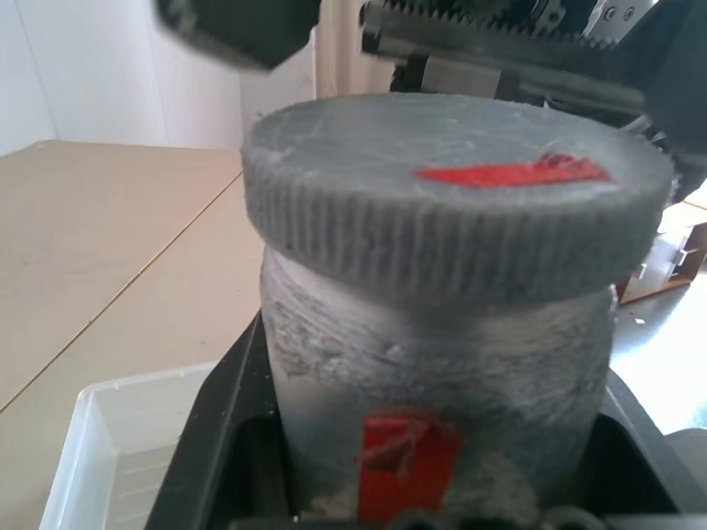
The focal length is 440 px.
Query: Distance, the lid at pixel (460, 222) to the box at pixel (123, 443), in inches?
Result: 9.9
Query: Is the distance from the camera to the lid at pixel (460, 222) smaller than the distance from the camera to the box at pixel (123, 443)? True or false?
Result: true
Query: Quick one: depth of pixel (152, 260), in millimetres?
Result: 426
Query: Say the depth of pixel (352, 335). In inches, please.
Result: 2.3
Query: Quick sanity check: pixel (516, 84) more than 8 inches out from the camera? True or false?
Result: false
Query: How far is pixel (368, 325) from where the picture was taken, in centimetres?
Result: 5.7
